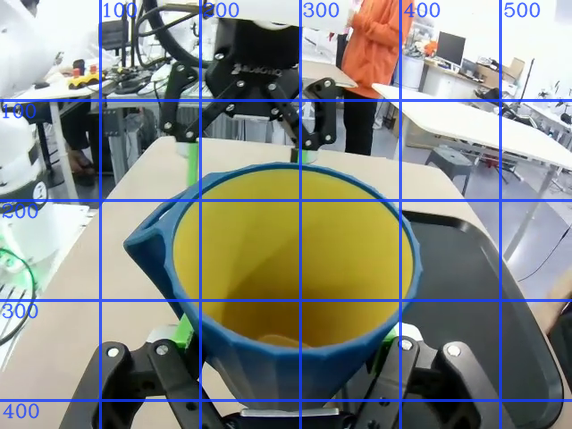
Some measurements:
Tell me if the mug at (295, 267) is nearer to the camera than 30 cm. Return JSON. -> {"value": true}
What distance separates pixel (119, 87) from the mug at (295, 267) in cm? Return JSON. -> {"value_cm": 164.2}
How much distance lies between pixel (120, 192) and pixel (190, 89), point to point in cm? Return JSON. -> {"value_cm": 112.2}
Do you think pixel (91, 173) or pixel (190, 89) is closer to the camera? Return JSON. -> {"value": "pixel (190, 89)"}
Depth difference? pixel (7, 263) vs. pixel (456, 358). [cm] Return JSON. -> {"value_cm": 32.9}
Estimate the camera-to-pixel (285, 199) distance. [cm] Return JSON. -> {"value_cm": 12.5}
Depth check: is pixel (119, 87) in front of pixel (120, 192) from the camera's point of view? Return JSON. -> {"value": false}
